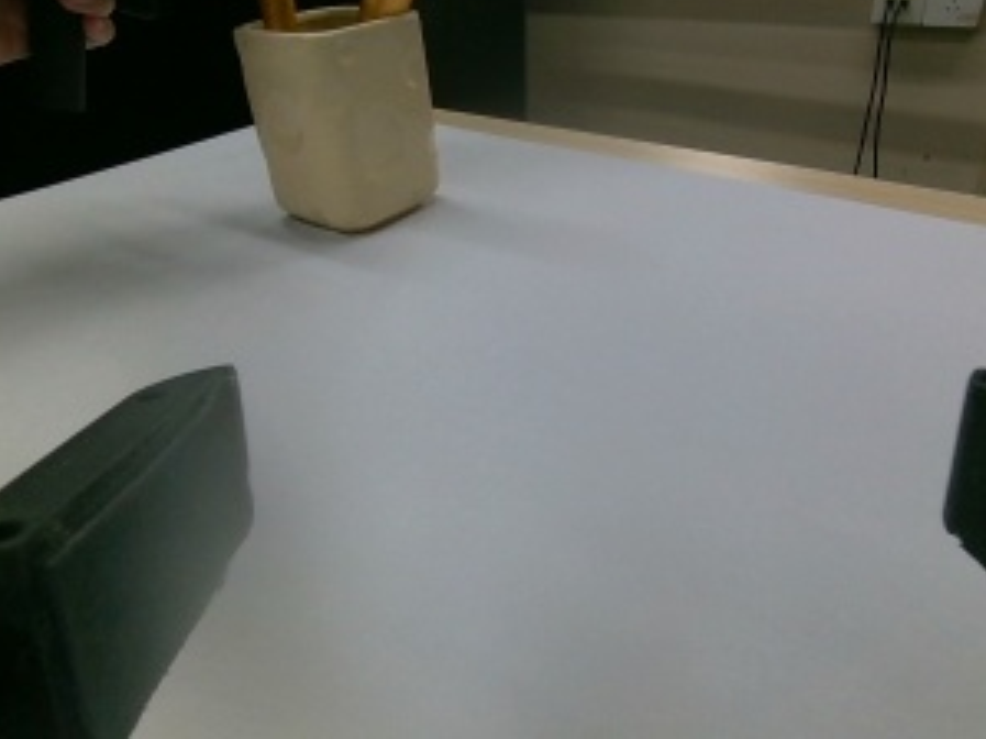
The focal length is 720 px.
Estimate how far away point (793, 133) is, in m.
1.473
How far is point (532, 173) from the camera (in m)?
0.479
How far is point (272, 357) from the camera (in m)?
0.301
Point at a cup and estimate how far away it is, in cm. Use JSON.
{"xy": [341, 110], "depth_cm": 36.8}
